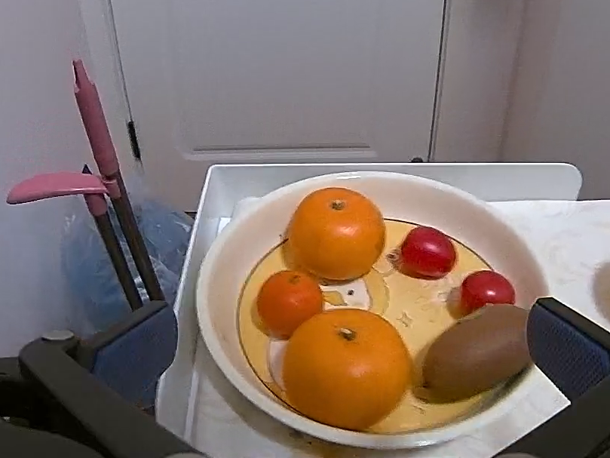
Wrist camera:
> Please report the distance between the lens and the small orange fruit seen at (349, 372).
0.240 m or so.
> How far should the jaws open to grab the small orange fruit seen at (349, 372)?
The small orange fruit seen at (349, 372): about 0.061 m.
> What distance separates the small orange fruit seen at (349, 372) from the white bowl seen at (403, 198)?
0.166 m or so.
